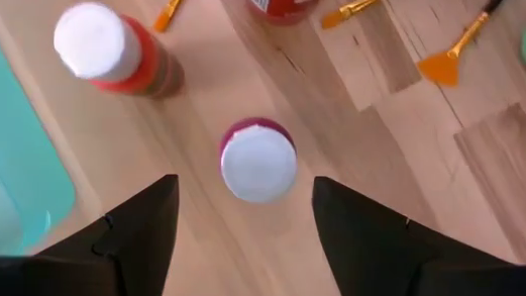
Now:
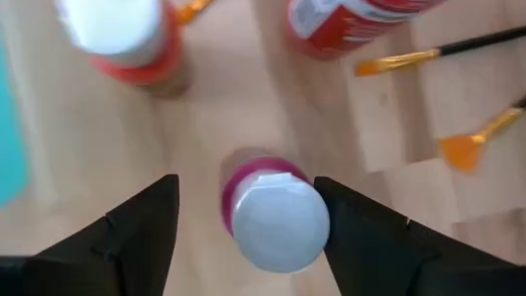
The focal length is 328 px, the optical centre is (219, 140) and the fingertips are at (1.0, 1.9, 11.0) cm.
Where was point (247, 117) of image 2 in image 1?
[239, 92]
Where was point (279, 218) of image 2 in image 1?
[253, 160]
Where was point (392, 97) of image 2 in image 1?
[363, 38]
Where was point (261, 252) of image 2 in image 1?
[244, 187]
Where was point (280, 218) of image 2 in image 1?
[254, 160]
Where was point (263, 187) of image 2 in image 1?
[237, 140]
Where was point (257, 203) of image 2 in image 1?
[236, 153]
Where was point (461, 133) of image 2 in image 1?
[437, 52]
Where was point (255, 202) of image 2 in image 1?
[234, 153]
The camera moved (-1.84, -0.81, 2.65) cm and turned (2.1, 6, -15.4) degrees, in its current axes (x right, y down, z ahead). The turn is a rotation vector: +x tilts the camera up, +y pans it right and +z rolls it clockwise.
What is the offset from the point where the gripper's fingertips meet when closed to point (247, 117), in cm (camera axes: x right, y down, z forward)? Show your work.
In image 1: (239, 92)
Lens distortion: small
With the camera's turn undone = (239, 92) rotated by (-2.1, -6, 15.4) degrees = (215, 107)
Parallax in x = 215 - 247 = -32 px
Pixels from centre = 215 - 219 = -4 px
Depth = (focal length * move right - pixels from centre * move ahead) / parallax = (328 * (-1.84) - (-4) * 2.65) / (-32) = (-603.52 - (-10.6)) / (-32) = -592.92 / (-32) = 18.5 cm
Right of the camera = (x - centre x) * depth / focal length = (247 - 219) * 18.5 / 328 = 1.6 cm
Down from the camera = (y - centre y) * depth / focal length = (117 - 140) * 18.5 / 328 = -1.3 cm
From the fingertips = (right, down, depth) - fingertips = (1.6, -1.3, 18.5) - (1.0, 1.9, 11.0) = (0.6, -3.2, 7.5) cm
Between the fingers? no
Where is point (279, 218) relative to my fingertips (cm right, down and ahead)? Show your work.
In image 1: (253, 160)
Lens distortion: small
With the camera's turn undone = (253, 160) rotated by (-2.1, -6, 15.4) degrees = (211, 176)
Parallax in x = 211 - 279 = -68 px
Pixels from centre = 211 - 219 = -8 px
Depth = (focal length * move right - pixels from centre * move ahead) / parallax = (328 * (-1.84) - (-8) * 2.65) / (-68) = (-603.52 - (-21.2)) / (-68) = -582.32 / (-68) = 8.6 cm
Right of the camera = (x - centre x) * depth / focal length = (279 - 219) * 8.6 / 328 = 1.6 cm
Down from the camera = (y - centre y) * depth / focal length = (218 - 140) * 8.6 / 328 = 2.0 cm
From the fingertips = (right, down, depth) - fingertips = (1.6, 2.0, 8.6) - (1.0, 1.9, 11.0) = (0.6, 0.1, -2.4) cm
Between the fingers? yes
